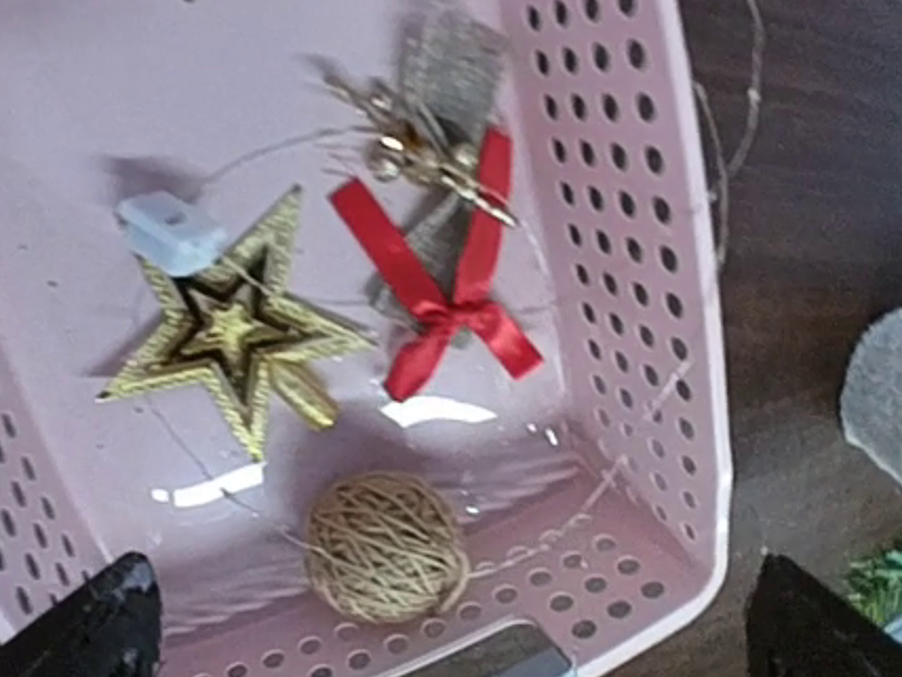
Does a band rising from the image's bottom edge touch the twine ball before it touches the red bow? Yes.
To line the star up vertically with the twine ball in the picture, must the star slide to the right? Yes.
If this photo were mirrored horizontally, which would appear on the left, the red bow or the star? The red bow.
